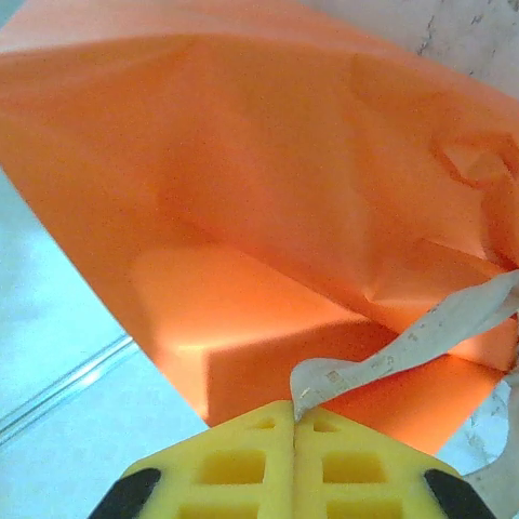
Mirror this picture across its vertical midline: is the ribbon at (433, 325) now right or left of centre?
Left.
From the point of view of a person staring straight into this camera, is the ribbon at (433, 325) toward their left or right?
Left.
